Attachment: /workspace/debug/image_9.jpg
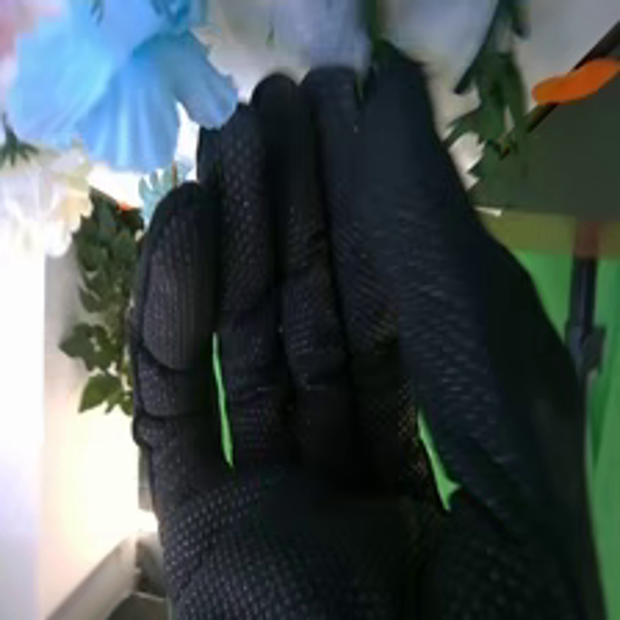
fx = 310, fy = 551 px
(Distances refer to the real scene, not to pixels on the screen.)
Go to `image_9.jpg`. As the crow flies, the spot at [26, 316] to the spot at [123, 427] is 1.0 m.
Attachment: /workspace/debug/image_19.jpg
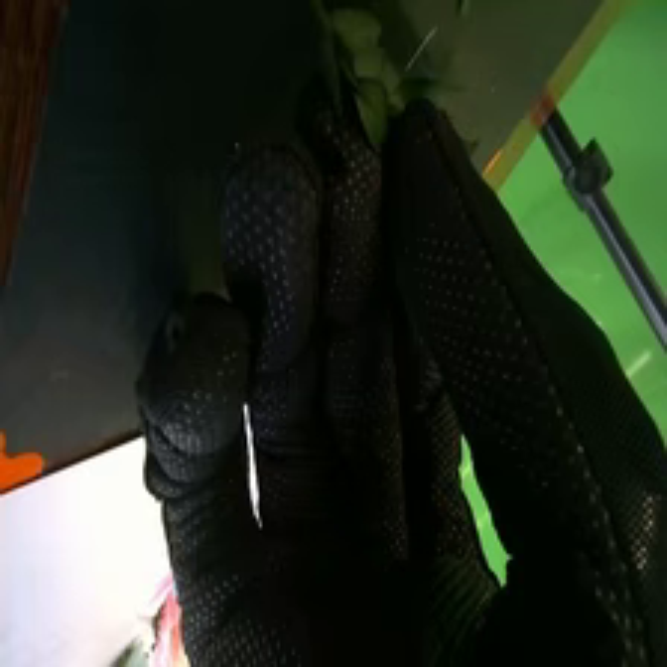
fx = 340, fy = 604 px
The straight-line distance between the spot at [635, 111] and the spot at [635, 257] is 0.9 m.
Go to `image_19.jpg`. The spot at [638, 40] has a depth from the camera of 1.0 m.
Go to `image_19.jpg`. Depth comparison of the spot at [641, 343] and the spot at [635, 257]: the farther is the spot at [641, 343].
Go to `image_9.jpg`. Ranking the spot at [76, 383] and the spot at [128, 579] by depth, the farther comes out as the spot at [128, 579].
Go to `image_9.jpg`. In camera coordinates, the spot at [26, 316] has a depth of 2.3 m.
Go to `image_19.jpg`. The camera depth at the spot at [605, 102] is 1.0 m.
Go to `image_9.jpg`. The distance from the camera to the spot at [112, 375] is 2.7 m.
